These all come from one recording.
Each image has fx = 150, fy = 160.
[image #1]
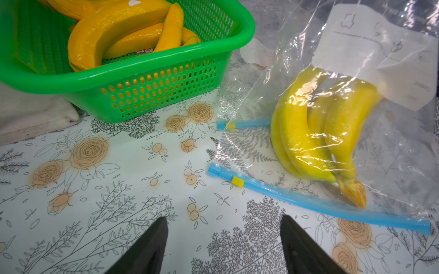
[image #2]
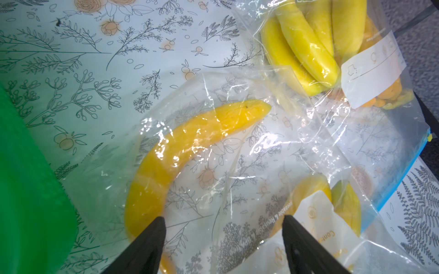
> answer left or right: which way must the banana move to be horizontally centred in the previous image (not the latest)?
Left
